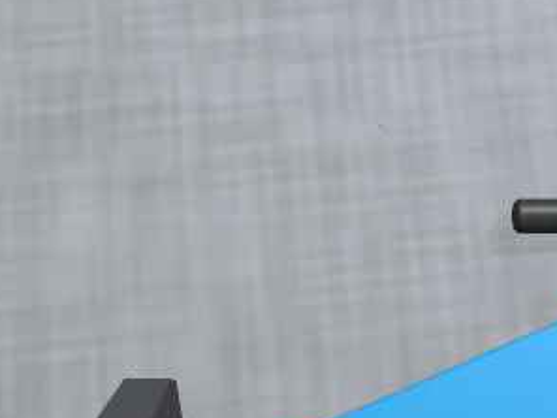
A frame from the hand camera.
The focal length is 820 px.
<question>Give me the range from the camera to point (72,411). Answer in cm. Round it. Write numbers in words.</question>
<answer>Nineteen centimetres.</answer>
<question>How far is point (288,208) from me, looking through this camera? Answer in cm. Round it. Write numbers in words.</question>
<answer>Nineteen centimetres.</answer>
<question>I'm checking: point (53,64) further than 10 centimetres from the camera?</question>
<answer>Yes.</answer>
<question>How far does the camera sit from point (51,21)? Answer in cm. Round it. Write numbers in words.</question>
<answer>Twenty-one centimetres.</answer>
